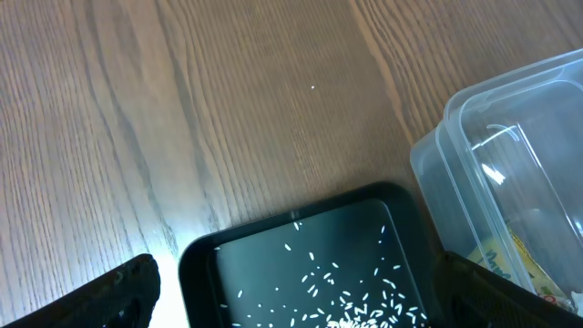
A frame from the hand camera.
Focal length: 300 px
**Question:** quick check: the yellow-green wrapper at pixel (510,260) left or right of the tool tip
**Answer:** right

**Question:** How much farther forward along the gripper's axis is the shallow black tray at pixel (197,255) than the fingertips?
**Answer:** 11.9cm

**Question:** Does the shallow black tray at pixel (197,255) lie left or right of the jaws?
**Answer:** left

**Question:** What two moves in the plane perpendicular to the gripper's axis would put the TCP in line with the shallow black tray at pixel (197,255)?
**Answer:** left by 8.1cm; down by 10.6cm

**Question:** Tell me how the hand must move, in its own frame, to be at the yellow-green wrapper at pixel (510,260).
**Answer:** right by 12.3cm; down by 4.9cm; forward by 5.5cm

